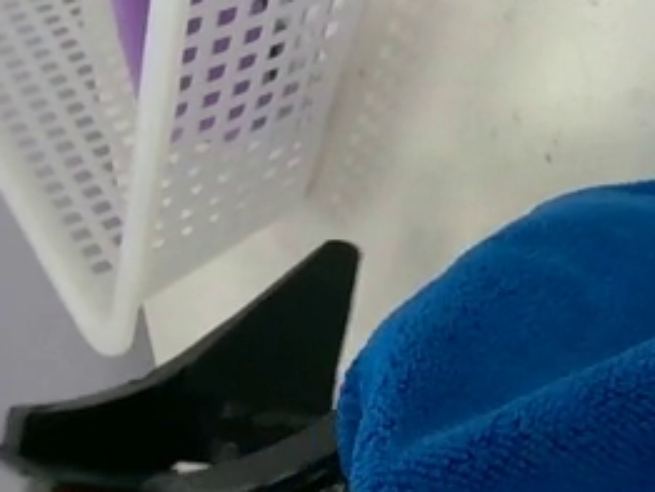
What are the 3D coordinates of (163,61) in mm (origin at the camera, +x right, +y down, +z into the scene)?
(-46, -51, 291)

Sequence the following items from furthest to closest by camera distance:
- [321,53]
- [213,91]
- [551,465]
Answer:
[321,53], [213,91], [551,465]

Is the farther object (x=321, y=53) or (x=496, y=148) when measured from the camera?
(x=321, y=53)

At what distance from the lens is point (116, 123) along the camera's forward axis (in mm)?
485

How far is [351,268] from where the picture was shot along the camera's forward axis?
1.070 feet

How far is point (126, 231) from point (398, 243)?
10.9 cm

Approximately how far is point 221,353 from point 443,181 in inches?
4.29

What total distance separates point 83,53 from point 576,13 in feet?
0.957

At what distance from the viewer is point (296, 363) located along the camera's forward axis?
316mm

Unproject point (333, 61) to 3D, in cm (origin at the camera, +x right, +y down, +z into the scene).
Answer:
(0.3, -6.7, 37.8)

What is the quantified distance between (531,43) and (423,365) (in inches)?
7.53

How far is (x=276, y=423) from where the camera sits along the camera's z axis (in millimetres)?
312

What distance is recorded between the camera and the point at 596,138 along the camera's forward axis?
0.296m

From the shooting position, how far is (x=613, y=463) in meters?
0.125

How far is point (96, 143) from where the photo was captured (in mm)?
473

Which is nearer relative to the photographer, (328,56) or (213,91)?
(213,91)

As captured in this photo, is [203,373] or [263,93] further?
[263,93]

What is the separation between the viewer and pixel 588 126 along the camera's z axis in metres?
0.297

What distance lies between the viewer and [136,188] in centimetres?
32.5

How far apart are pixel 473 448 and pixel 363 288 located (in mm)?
293

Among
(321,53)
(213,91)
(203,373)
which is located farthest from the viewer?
(321,53)

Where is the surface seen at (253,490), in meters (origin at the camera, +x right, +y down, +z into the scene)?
(-0.014, 0.047, 0.187)

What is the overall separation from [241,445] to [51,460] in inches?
2.33
